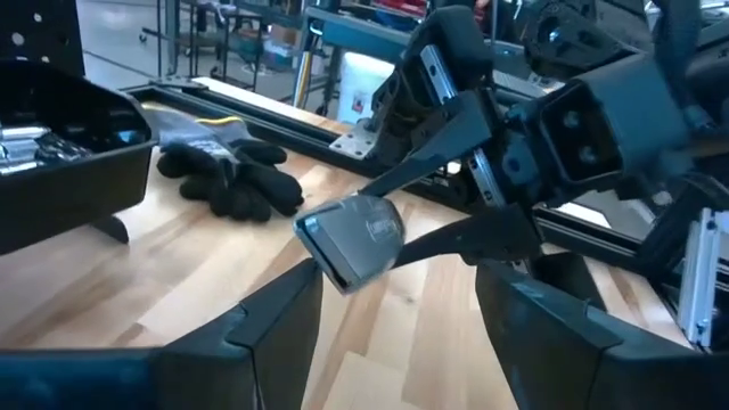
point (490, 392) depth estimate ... 25.8 cm
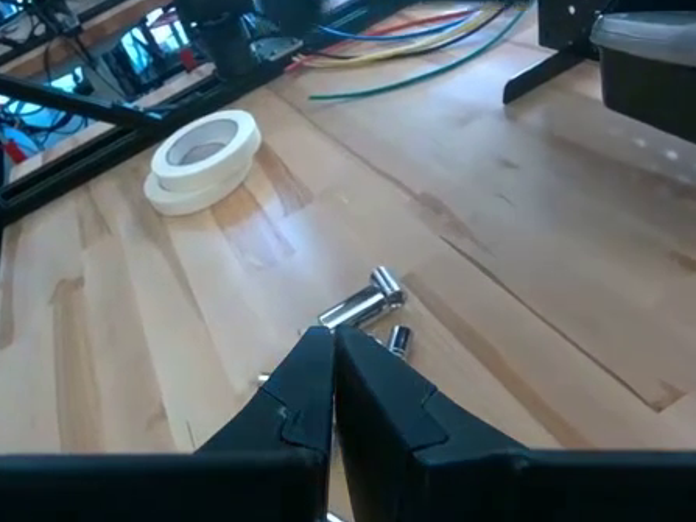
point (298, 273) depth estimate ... 38.4 cm
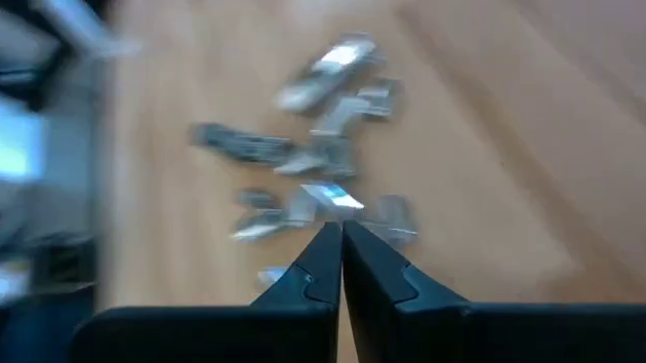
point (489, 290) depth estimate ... 13.1 cm
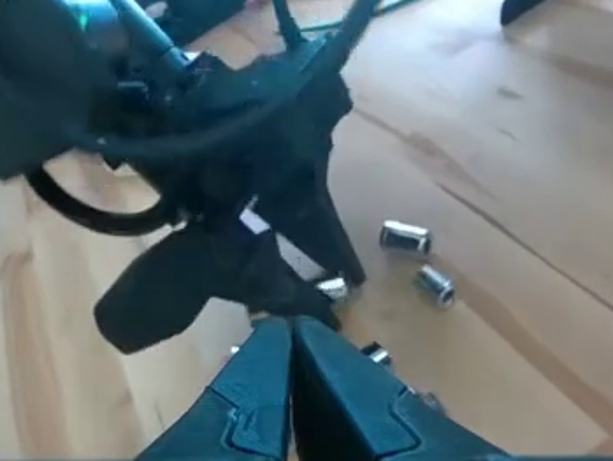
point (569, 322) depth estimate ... 27.2 cm
